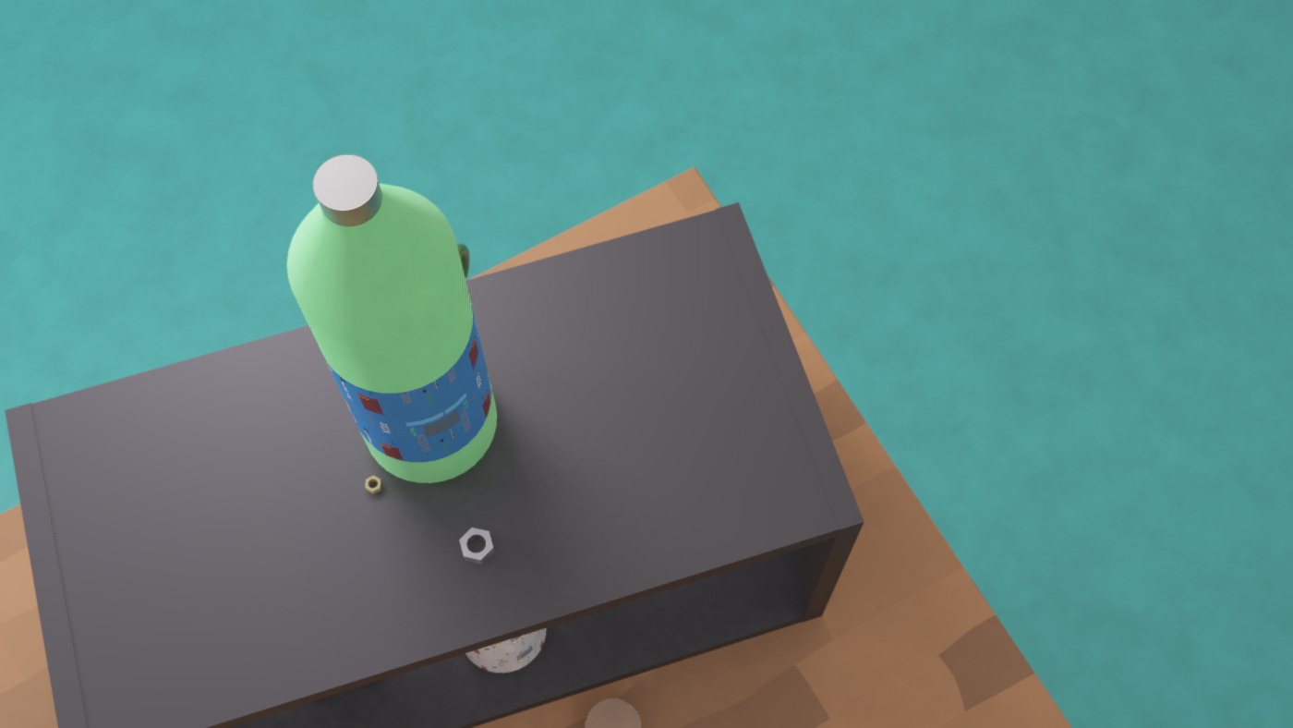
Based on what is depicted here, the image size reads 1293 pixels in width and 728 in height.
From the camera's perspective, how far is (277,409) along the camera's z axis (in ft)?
3.31

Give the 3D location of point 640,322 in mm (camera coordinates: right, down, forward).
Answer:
(-4, -28, 1034)

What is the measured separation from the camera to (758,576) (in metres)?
1.20

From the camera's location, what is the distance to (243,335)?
6.770 ft

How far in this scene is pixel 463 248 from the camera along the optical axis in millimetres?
1263

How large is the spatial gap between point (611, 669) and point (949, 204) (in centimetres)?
116.4

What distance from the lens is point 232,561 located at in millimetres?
968

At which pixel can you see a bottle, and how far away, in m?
[394, 321], 0.773 m

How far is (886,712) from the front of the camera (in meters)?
1.18

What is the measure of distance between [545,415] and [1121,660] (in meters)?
1.15

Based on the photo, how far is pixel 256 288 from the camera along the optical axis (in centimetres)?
209.1

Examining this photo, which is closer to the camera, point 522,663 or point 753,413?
point 753,413

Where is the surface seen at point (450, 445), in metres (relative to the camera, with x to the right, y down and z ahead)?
(-0.121, 0.050, 0.941)

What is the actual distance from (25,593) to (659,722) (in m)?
0.51

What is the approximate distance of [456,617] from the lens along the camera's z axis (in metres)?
0.95

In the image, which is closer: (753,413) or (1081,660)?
(753,413)

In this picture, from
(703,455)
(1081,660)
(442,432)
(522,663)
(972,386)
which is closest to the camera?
(442,432)

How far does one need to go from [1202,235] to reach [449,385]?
155.0cm
